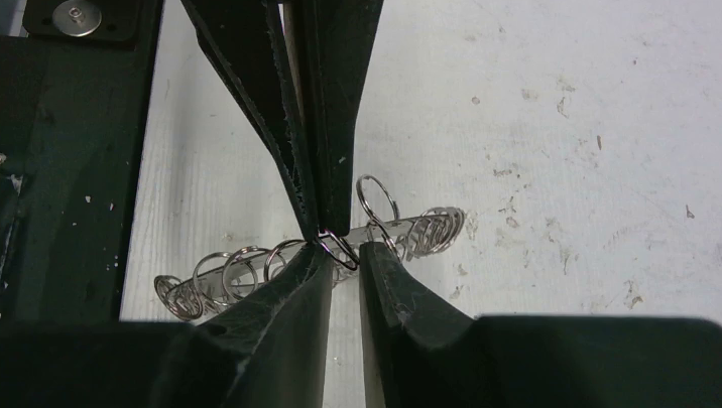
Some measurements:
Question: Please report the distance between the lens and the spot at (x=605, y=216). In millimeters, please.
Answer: approx. 341 mm

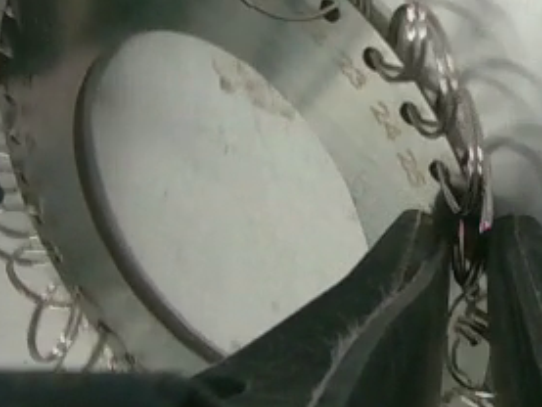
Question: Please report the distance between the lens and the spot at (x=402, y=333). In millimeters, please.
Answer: approx. 98 mm

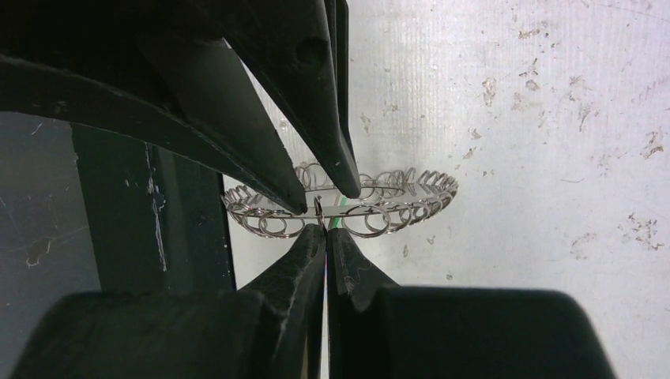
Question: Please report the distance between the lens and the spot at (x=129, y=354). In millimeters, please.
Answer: approx. 30 mm

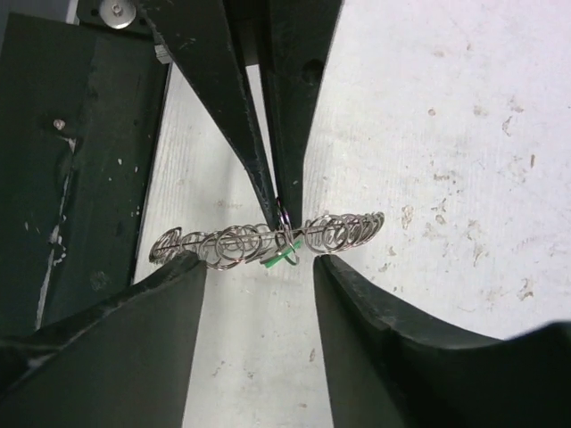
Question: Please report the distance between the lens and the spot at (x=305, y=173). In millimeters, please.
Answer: approx. 342 mm

